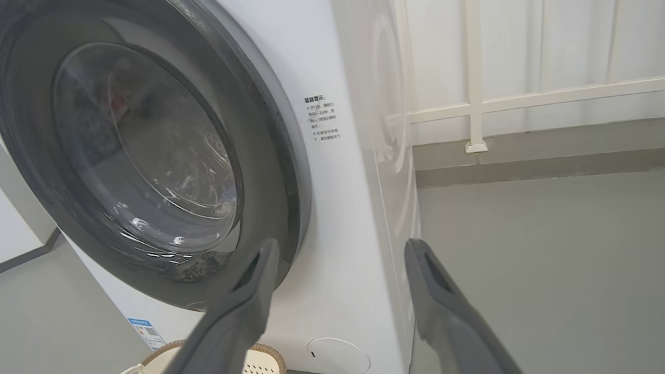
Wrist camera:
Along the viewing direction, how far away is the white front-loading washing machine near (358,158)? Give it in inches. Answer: 12.9 in
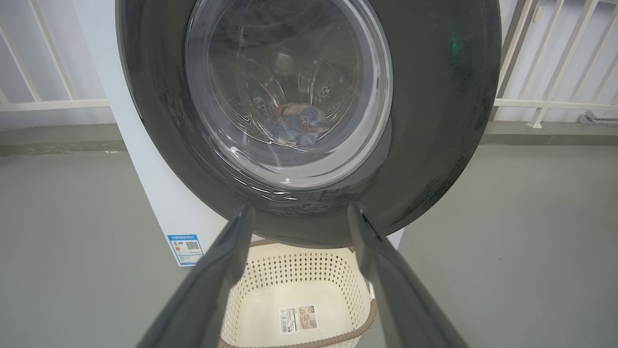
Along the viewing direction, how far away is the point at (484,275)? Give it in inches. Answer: 22.6 in
